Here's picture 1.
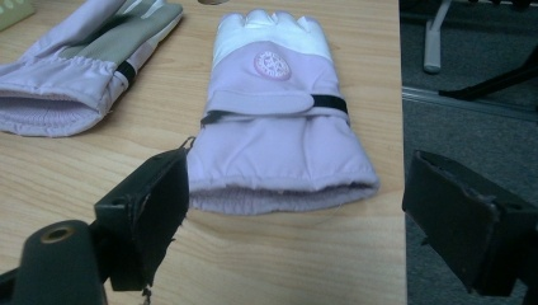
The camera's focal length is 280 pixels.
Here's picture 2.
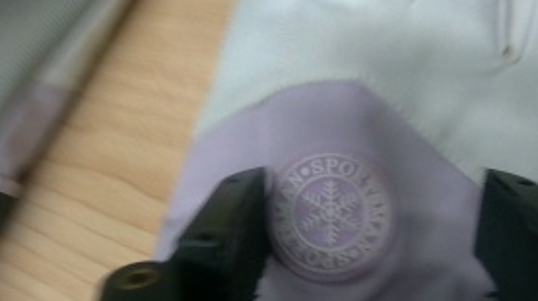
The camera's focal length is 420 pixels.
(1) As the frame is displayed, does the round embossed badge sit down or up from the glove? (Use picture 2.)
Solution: down
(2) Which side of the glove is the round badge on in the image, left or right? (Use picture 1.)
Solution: right
